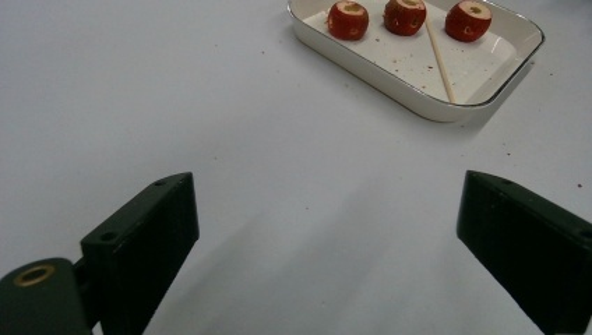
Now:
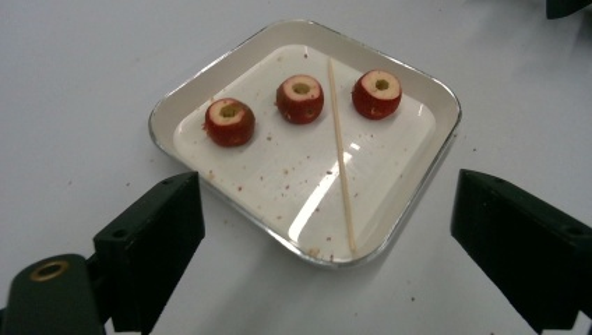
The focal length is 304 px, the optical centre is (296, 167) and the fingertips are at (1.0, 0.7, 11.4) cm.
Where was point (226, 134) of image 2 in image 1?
[349, 25]
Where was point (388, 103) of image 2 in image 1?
[481, 23]
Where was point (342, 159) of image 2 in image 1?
[440, 60]
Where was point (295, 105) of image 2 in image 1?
[405, 12]
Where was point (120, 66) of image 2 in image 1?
out of view
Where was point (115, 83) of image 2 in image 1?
out of view
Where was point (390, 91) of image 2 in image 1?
[482, 15]
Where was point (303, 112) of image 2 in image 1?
[410, 21]
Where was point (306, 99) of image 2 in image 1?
[415, 8]
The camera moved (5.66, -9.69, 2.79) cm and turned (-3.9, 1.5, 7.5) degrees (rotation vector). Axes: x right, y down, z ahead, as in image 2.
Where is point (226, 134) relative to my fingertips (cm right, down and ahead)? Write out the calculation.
Match in image 1: (349, 25)
Lens distortion: small
Without the rotation = (349, 25) rotated by (3.9, -1.5, -7.5) degrees = (322, -6)
Parallax in y = -6 - 134 = -140 px
Pixels from centre = -6 - 167 = -173 px
Depth = (focal length · move down - pixels from centre · move ahead) / parallax = (304 · (-9.69) - (-173) · 2.79) / (-140) = (-2945.76 - (-482.67)) / (-140) = -2463.09 / (-140) = 17.6 cm
Right of the camera = (x - centre x) · depth / focal length = (226 - 296) · 17.6 / 304 = -4.1 cm
Down from the camera = (y - centre y) · depth / focal length = (134 - 167) · 17.6 / 304 = -1.9 cm
Offset = (right, down, depth) - fingertips = (-4.1, -1.9, 17.6) - (1.0, 0.7, 11.4) = (-5.1, -2.6, 6.2) cm
Would the fingertips close on that exact spot? no
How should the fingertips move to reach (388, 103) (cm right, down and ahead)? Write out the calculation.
Match in image 1: (481, 23)
Lens distortion: small
Without the rotation = (481, 23) rotated by (3.9, -1.5, -7.5) degrees = (455, -24)
Parallax in y = -24 - 103 = -127 px
Pixels from centre = -24 - 167 = -191 px
Depth = (focal length · move down - pixels from centre · move ahead) / parallax = (304 · (-9.69) - (-191) · 2.79) / (-127) = (-2945.76 - (-532.89)) / (-127) = -2412.87 / (-127) = 19.0 cm
Right of the camera = (x - centre x) · depth / focal length = (388 - 296) · 19.0 / 304 = 5.8 cm
Down from the camera = (y - centre y) · depth / focal length = (103 - 167) · 19.0 / 304 = -4.0 cm
Offset = (right, down, depth) - fingertips = (5.8, -4.0, 19.0) - (1.0, 0.7, 11.4) = (4.8, -4.7, 7.6) cm
Would the fingertips close on that exact spot? no
